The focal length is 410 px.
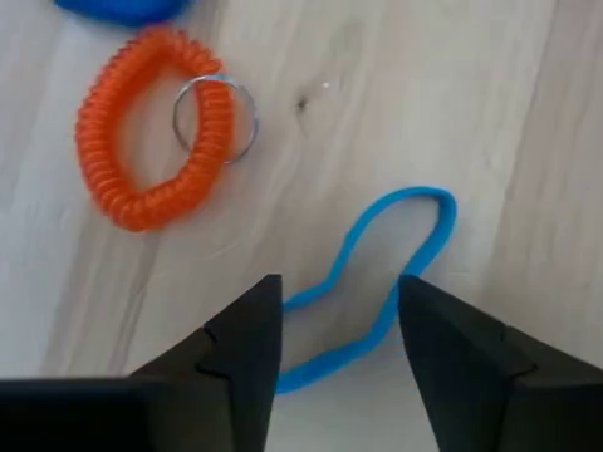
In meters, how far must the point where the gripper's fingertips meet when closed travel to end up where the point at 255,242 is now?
0.030

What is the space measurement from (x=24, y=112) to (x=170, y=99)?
0.045 meters

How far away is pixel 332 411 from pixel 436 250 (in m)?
0.055

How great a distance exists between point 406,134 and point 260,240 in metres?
0.052

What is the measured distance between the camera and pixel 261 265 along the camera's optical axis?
0.118m

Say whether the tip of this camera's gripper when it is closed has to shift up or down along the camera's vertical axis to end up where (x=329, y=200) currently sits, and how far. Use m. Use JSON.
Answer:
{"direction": "up", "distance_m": 0.025}

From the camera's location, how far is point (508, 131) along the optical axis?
117 millimetres

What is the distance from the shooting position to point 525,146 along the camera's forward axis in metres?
0.117

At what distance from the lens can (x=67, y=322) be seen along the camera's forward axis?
120 mm

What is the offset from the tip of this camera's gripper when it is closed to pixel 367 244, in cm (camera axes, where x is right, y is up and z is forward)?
(0.7, 1.3, 0.8)

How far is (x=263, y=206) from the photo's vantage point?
0.119 m

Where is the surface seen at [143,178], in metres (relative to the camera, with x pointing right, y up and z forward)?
(-0.046, 0.014, 0.120)

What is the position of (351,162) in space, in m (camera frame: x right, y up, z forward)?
(0.015, 0.019, 0.119)

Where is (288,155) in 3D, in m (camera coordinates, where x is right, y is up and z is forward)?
(-0.004, 0.021, 0.119)

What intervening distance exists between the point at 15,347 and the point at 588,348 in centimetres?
16.7

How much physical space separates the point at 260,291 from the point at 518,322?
0.076m

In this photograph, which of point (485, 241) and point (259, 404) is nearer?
point (259, 404)

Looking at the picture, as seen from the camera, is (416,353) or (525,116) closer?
(416,353)

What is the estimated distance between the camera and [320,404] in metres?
0.117

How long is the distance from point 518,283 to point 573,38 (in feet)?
0.243

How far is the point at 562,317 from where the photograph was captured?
4.54 inches

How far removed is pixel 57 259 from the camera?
0.121 meters

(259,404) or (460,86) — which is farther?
(460,86)

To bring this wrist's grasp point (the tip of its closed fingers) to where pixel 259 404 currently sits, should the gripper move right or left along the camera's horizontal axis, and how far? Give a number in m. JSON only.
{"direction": "left", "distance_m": 0.020}

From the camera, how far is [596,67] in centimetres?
11.7
